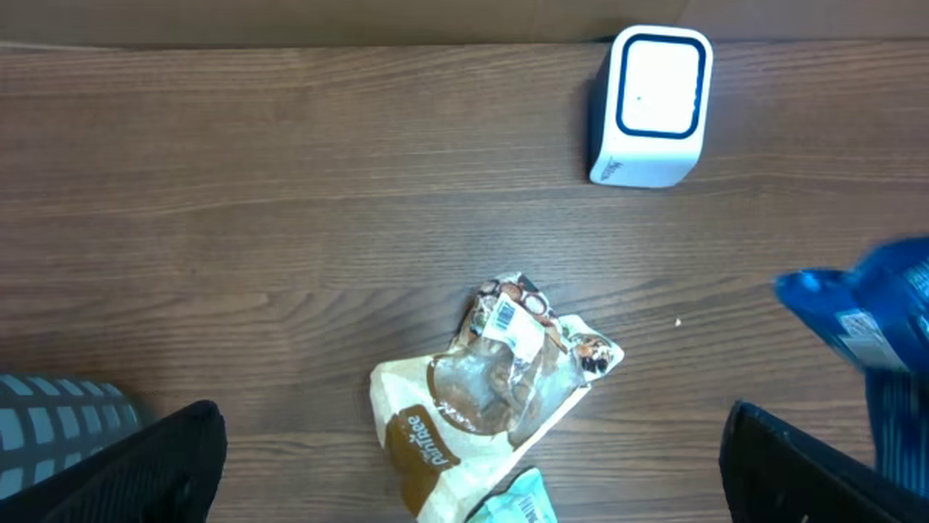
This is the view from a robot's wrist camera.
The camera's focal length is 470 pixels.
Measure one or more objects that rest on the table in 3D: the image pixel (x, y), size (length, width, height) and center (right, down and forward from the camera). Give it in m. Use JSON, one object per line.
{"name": "white cube device", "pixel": [649, 98], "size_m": [0.114, 0.091, 0.091], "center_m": [0.162, -0.132, 0.430]}

